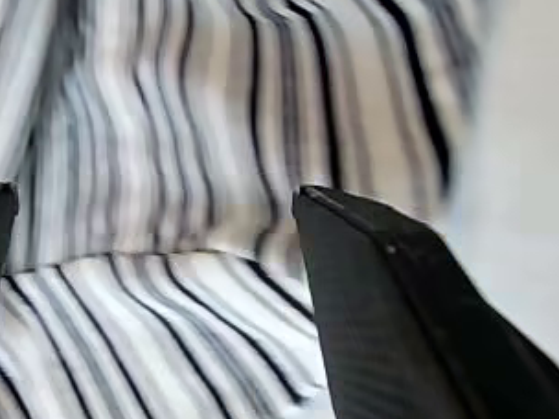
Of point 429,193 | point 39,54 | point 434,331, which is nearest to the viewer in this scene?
point 434,331

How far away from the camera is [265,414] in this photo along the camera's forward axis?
0.137m

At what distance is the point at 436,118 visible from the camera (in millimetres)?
141

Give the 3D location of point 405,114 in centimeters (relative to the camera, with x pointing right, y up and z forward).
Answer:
(3.0, 2.4, 14.4)

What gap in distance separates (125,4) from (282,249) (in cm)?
10.1

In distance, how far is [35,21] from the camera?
7.13 inches

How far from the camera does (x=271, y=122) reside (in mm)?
153

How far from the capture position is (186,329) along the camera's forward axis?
0.146 metres

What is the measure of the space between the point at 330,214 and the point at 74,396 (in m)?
0.112

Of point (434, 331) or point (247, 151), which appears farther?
point (247, 151)

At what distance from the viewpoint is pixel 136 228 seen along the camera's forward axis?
15.6 cm

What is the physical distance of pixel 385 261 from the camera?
71 millimetres

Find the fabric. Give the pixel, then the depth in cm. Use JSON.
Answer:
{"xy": [168, 109], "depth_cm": 16.0}

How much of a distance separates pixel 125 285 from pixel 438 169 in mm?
86

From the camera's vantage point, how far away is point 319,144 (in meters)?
0.148

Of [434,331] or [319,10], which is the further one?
[319,10]

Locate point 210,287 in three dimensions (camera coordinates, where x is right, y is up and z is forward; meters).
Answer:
(-0.017, -0.020, 0.141)
